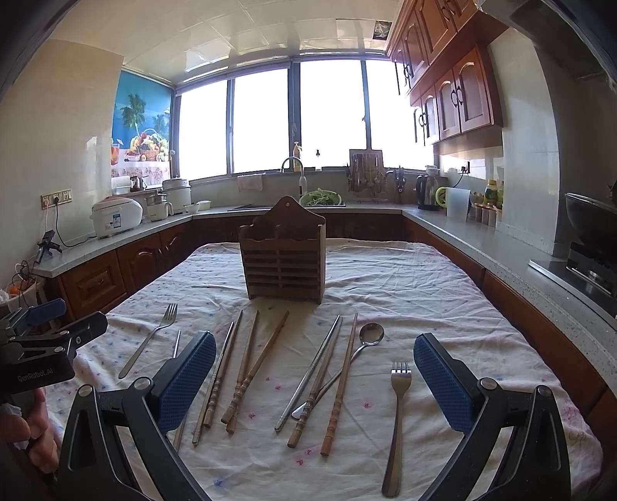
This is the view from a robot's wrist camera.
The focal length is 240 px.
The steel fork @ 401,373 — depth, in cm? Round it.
23 cm, roughly.

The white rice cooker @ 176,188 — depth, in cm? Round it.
164 cm, roughly.

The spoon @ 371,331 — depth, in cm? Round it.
32 cm, roughly.

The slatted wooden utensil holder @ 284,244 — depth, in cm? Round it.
40 cm, roughly.

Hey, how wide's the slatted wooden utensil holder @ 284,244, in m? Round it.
Just about 0.15 m.

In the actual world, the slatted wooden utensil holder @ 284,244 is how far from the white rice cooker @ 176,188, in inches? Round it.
My estimate is 69 in.

